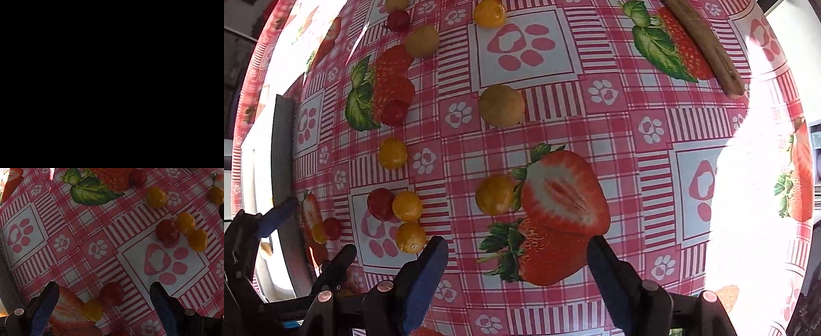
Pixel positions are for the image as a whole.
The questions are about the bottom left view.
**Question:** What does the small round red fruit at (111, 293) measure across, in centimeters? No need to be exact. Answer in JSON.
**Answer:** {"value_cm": 2}

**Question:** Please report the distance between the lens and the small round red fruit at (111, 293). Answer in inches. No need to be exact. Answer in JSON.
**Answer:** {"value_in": 5}

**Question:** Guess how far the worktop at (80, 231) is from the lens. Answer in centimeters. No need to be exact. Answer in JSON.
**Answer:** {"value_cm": 15}

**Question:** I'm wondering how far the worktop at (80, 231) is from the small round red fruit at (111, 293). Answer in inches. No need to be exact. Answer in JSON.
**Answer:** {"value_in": 3}

